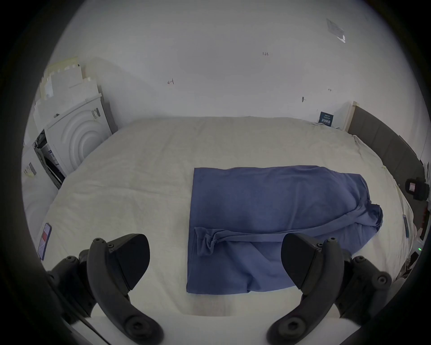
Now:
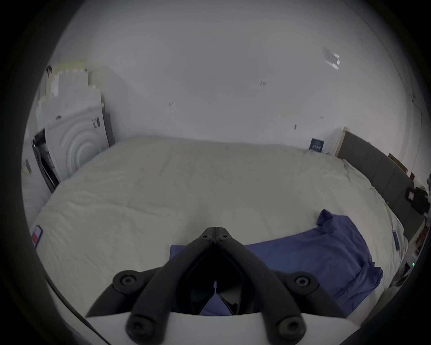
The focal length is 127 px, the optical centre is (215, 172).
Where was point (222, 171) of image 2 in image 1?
[227, 144]
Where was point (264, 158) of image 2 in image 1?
[272, 131]
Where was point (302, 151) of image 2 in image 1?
[311, 124]
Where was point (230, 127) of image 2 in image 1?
[234, 101]
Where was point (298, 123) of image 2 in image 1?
[306, 96]
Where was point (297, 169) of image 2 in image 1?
[307, 141]
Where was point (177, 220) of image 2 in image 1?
[179, 197]
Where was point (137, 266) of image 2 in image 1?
hidden
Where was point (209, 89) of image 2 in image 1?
[208, 64]
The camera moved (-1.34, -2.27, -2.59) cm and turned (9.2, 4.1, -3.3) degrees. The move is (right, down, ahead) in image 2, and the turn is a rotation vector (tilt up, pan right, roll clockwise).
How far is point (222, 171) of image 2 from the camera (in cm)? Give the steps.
In image 1: (227, 144)
Lens distortion: small
Corrected for the turn = (227, 144) rotated by (-9.2, -4.1, 3.3) degrees = (219, 165)
Parallax in y = 165 − 171 = -6 px, too small to triangulate
Depth by eye ≈ 53.5 cm
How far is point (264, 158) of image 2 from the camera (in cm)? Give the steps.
In image 1: (272, 131)
Lens distortion: too large to triangulate
Depth by eye ≈ 68.2 cm
